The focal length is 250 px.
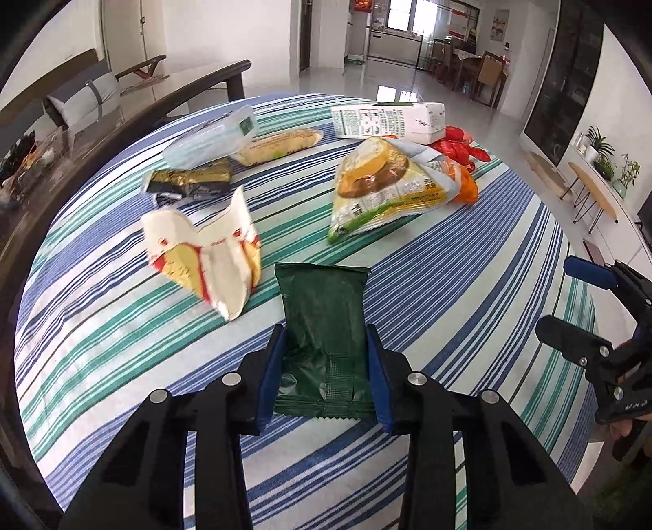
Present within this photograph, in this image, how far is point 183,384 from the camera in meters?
0.106

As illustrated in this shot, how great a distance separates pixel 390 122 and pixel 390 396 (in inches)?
9.31

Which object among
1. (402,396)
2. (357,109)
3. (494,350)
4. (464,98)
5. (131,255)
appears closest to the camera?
(402,396)

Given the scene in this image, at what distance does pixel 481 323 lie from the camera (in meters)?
0.135

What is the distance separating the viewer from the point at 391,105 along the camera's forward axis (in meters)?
0.193

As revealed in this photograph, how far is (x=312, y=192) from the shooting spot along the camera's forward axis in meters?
0.195

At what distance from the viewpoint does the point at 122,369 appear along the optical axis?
0.104m

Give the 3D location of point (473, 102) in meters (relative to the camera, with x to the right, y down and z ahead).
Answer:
(2.081, -2.401, 2.435)

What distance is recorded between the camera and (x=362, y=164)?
0.150 m

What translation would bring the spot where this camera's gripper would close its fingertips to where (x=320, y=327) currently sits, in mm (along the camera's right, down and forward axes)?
(-2, -9, -14)

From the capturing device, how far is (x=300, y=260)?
155 millimetres

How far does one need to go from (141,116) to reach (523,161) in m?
2.400

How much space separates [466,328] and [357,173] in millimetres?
120

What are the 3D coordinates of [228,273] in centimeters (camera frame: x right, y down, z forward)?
(-5.6, 0.0, 13.4)

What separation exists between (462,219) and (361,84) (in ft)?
9.083

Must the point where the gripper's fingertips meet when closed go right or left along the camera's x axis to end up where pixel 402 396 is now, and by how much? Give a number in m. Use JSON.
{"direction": "right", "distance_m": 0.025}

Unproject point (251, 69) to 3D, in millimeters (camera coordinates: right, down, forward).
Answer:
(-724, -1987, 1739)

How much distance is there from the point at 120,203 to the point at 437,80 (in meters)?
4.779

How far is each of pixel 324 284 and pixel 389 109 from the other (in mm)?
187

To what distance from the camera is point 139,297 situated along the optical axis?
132mm

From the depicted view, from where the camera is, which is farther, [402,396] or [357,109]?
[357,109]

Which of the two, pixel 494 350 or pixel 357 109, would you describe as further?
pixel 357 109

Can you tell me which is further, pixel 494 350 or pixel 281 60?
pixel 281 60

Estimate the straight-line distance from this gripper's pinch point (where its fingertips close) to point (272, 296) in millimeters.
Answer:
39

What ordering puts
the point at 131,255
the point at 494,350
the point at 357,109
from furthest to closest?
the point at 357,109, the point at 131,255, the point at 494,350

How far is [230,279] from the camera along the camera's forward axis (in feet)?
0.438

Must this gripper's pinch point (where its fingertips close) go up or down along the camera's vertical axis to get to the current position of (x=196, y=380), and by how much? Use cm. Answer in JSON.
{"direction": "down", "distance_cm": 2.1}
